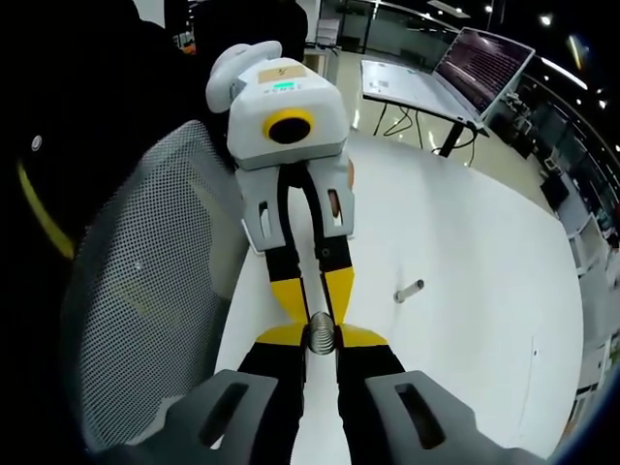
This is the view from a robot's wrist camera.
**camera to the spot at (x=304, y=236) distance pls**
about 28.8 cm

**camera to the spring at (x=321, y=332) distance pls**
about 11.4 cm

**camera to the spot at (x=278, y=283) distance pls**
about 13.4 cm

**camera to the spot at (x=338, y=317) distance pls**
about 13.7 cm

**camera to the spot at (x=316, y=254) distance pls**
about 14.7 cm

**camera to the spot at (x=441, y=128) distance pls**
about 207.3 cm

